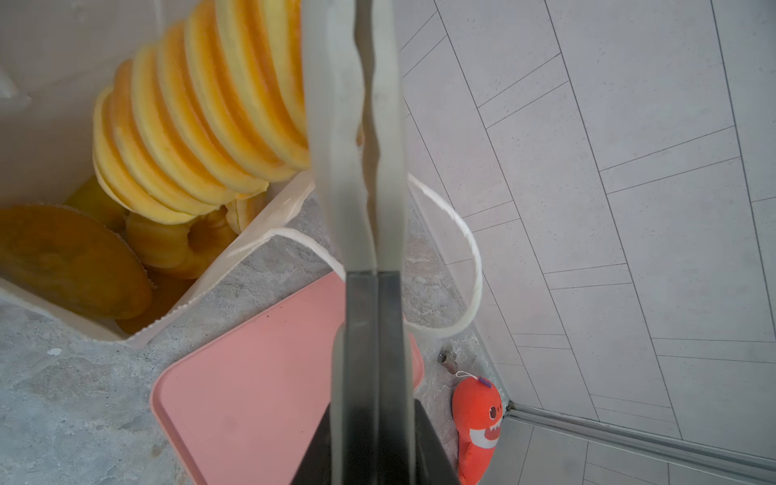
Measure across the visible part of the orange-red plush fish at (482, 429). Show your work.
Physical size ≈ 8.7 cm
Edges: (458, 432), (500, 428)
Size in pixels = sqrt((500 - 458)^2 + (432 - 428)^2) = 42 px
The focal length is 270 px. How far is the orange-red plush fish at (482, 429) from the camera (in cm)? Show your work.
Distance from the camera = focal length * physical size / size in pixels = 270 * 8.7 / 42 = 55.9 cm
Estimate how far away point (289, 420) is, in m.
0.39
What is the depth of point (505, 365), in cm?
74.9
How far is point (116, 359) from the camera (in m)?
0.29
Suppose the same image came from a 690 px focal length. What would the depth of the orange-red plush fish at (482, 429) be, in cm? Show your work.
Distance from the camera = focal length * physical size / size in pixels = 690 * 8.7 / 42 = 142.9 cm
